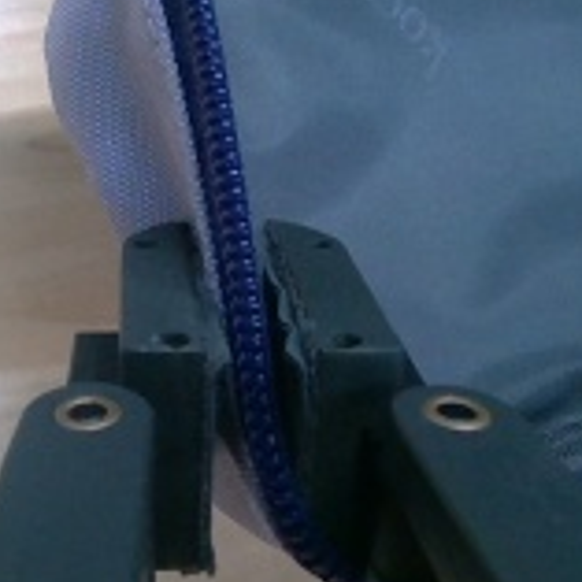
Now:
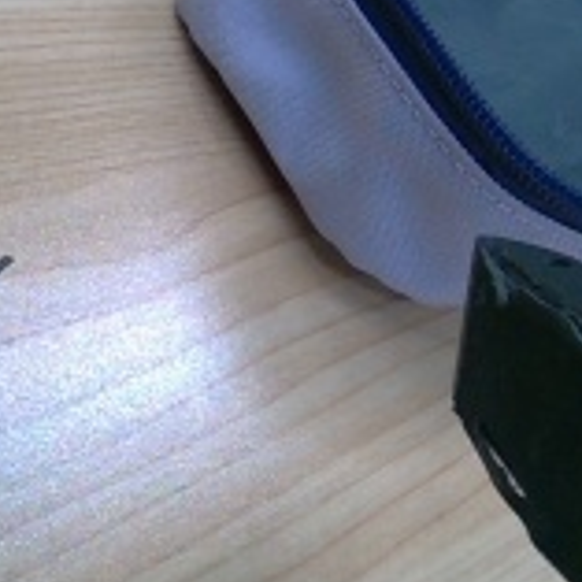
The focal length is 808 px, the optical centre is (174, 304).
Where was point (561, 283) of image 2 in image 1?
on the gripper
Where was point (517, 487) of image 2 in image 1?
on the gripper
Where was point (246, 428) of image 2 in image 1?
out of view
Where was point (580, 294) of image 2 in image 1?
on the gripper
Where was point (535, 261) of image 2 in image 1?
on the gripper
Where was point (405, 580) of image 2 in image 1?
out of view
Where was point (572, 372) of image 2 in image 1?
on the gripper
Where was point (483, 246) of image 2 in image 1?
on the gripper
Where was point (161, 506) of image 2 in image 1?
out of view
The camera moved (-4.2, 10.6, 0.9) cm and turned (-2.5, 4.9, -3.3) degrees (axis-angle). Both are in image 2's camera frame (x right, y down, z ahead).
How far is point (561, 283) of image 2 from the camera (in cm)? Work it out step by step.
Same point in image 1: it moves with the camera, so can't triangulate
Estimated depth: about 8.6 cm
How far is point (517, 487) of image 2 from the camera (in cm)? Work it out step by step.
Same point in image 1: it moves with the camera, so can't triangulate
Estimated depth: about 8.9 cm
